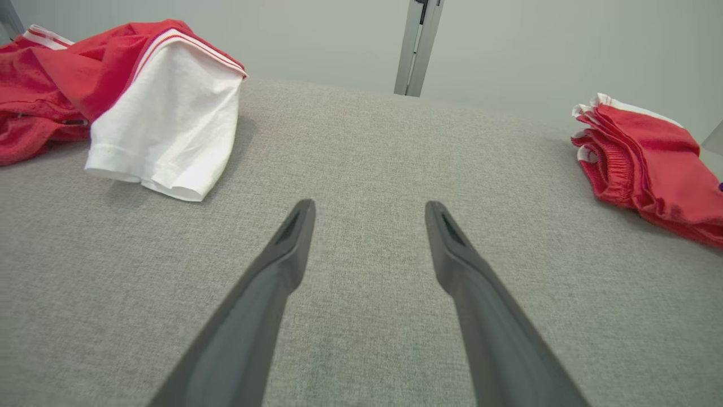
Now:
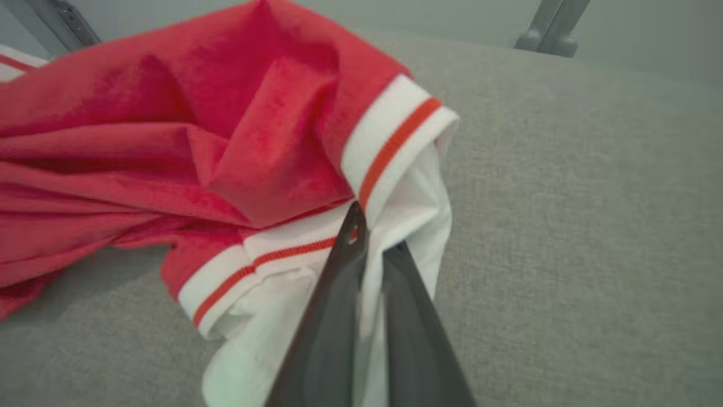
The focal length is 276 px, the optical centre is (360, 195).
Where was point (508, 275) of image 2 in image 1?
[302, 137]
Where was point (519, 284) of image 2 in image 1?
[307, 139]
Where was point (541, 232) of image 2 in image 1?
[322, 128]
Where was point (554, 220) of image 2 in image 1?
[329, 125]
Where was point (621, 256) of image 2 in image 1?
[354, 134]
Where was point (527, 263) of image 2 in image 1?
[312, 134]
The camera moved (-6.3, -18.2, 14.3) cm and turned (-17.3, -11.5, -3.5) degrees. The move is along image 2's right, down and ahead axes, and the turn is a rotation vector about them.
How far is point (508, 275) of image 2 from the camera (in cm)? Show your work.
Match in image 1: (302, 137)
Lens distortion: small
With the camera's turn undone = (302, 137) rotated by (17.3, 11.5, 3.5) degrees = (362, 41)
Disparity in y = 41 − 275 = -234 px
Pixels from centre = 41 − 195 = -154 px
Depth = (focal length × move down − pixels from centre × move ahead) ÷ disparity = (276 × (-18.2) − (-154) × 14.3) ÷ (-234) = (-5023.2 − (-2202.2)) ÷ (-234) = -2821 ÷ (-234) = 12.1 cm
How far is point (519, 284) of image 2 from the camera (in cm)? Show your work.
Match in image 1: (307, 139)
Lens distortion: small
With the camera's turn undone = (307, 139) rotated by (17.3, 11.5, 3.5) degrees = (367, 43)
Disparity in y = 43 − 284 = -241 px
Pixels from centre = 43 − 195 = -152 px
Depth = (focal length × move down − pixels from centre × move ahead) ÷ disparity = (276 × (-18.2) − (-152) × 14.3) ÷ (-241) = (-5023.2 − (-2173.6)) ÷ (-241) = -2849.6 ÷ (-241) = 11.8 cm
